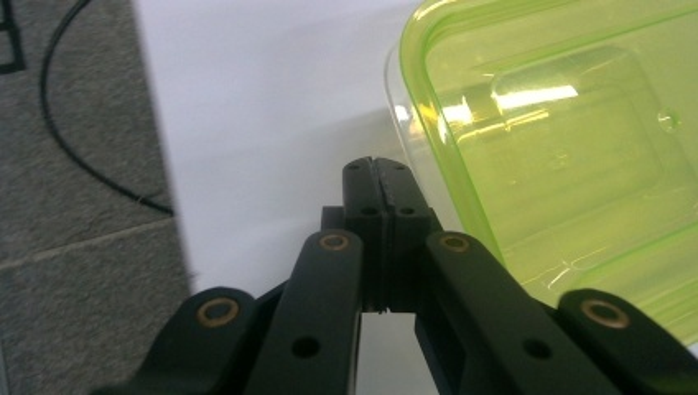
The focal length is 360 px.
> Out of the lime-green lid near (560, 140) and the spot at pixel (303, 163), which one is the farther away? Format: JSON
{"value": "lime-green lid near (560, 140)"}
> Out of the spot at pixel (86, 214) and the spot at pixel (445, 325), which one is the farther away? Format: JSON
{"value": "spot at pixel (86, 214)"}
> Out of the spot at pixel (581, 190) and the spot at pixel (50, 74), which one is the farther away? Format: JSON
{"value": "spot at pixel (50, 74)"}
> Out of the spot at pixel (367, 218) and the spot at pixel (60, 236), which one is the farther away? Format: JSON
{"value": "spot at pixel (60, 236)"}
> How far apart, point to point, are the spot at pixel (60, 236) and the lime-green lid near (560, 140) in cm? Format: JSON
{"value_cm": 96.9}
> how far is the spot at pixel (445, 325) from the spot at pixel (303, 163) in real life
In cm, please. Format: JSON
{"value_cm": 8.3}
